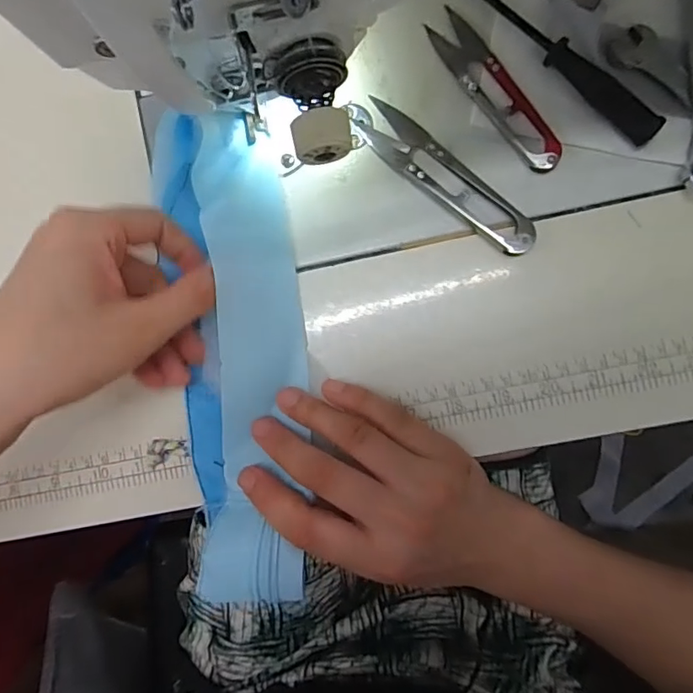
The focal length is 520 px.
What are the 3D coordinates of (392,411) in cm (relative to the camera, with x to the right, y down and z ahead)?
(2.3, 3.2, 25.8)

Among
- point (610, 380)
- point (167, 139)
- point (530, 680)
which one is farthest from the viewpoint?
point (530, 680)

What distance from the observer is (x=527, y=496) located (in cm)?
44.2

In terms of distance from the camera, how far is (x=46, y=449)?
0.975 feet

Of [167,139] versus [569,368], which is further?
[569,368]

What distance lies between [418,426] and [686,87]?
0.733ft

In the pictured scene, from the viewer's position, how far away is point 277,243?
0.938 ft

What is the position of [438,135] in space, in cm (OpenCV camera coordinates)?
(5.0, -11.6, 29.0)

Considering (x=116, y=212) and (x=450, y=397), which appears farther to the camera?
(x=450, y=397)

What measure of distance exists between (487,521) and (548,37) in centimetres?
25.8

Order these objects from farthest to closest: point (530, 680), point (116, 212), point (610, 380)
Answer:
1. point (530, 680)
2. point (610, 380)
3. point (116, 212)

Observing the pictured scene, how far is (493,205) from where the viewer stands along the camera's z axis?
0.948 ft

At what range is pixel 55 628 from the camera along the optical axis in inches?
22.90

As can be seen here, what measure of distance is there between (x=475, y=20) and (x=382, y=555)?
28.1 cm

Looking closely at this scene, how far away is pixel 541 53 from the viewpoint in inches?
11.06

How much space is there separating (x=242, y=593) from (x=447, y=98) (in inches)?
11.11

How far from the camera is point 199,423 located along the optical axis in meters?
0.29

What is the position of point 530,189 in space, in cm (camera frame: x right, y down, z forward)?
(10.1, -8.6, 29.0)

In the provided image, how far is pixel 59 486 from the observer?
0.978 ft

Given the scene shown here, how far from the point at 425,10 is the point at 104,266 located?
22.0 centimetres

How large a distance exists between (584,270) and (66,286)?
0.26 meters

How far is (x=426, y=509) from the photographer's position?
24.4 cm

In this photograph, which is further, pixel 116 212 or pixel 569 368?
pixel 569 368
